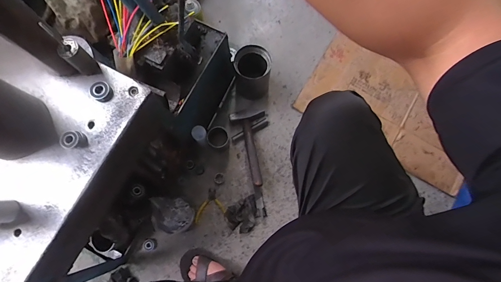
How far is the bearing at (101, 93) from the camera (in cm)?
56.4
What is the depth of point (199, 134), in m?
0.915
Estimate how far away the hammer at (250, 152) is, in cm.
96.8
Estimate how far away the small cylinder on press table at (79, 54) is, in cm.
54.8
